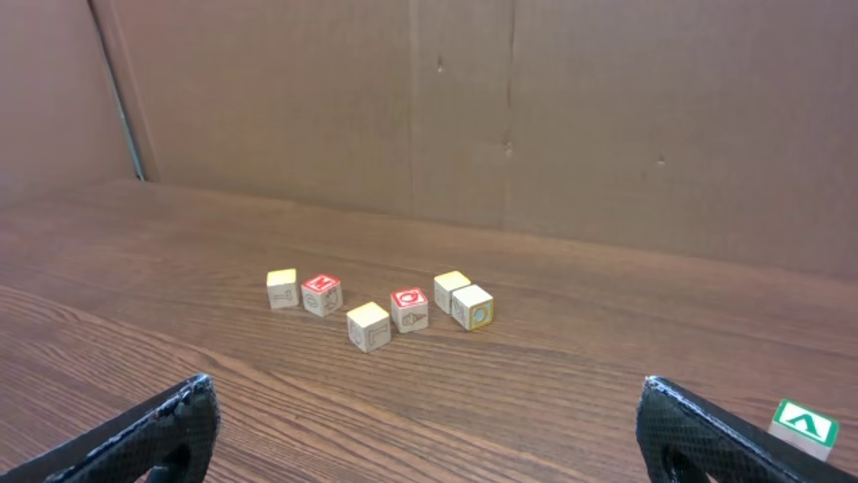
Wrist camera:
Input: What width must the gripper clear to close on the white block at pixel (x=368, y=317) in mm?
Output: About 43 millimetres, judging by the image.
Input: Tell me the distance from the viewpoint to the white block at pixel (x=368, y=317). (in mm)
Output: 402 millimetres, roughly.
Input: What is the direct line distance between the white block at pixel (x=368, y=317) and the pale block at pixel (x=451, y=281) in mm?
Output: Approximately 101 millimetres.
